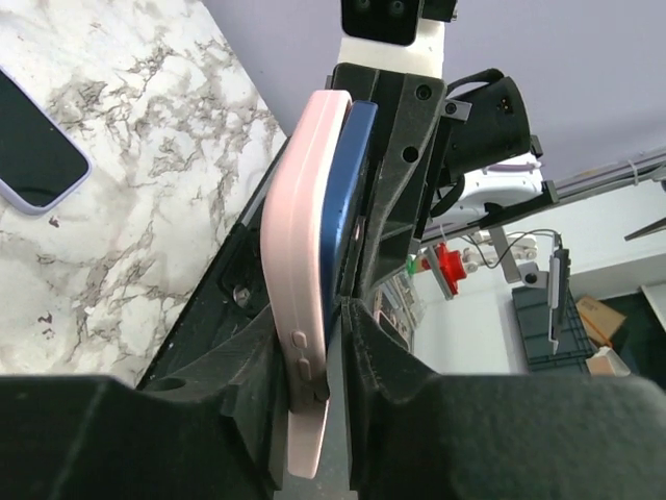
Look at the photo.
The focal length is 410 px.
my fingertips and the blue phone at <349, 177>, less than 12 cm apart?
yep
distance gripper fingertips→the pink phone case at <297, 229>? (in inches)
2.7 in
